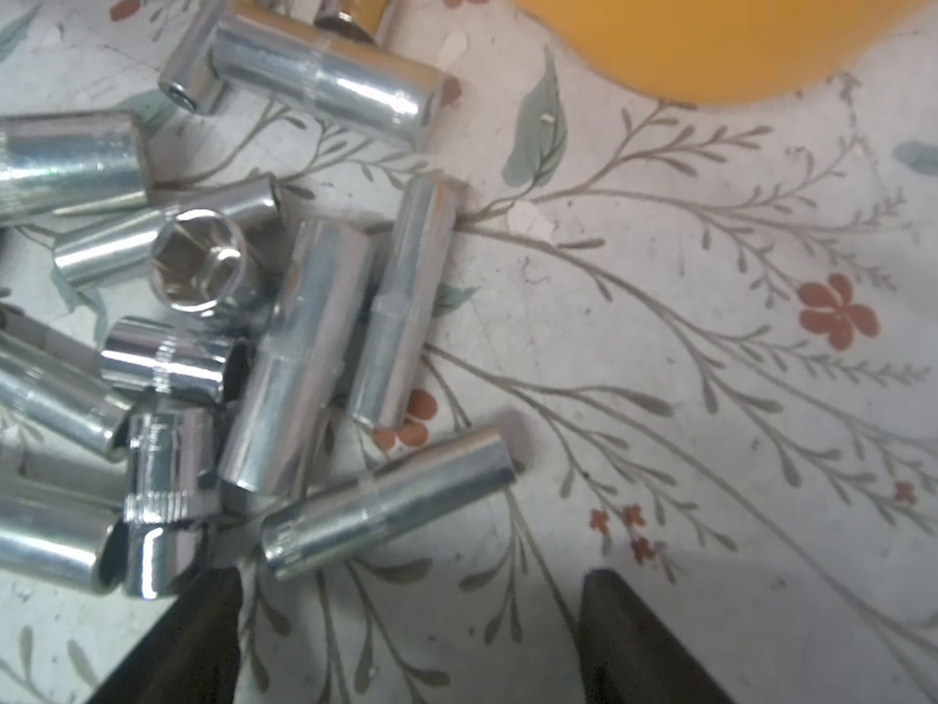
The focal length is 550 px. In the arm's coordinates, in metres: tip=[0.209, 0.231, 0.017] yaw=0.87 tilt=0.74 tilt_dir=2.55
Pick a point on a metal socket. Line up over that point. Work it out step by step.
Metal socket: at (15, 524)
Where the gripper would land: (412, 592)
Error right in the image ≈ -0.070 m
Error up in the image ≈ 0.012 m
Image right, in the arm's axes = (cos(yaw), sin(yaw)) = (cos(0.87), sin(0.87)) = (0.645, 0.764)
Image up, in the arm's axes = (-sin(yaw), cos(yaw)) = (-0.764, 0.645)
Move = error right * image right + error up * image up = -0.070 * (0.645, 0.764) + 0.012 * (-0.764, 0.645) = (-0.054, -0.046) m
New position = tip + move = (0.209, 0.231) + (-0.054, -0.046) = (0.155, 0.185) m
Length of the move = sqrt((-0.054)^2 + (-0.046)^2) = 0.071 m
Lined up already (within 0.02 m)? 0.071 >= 0.02, so no
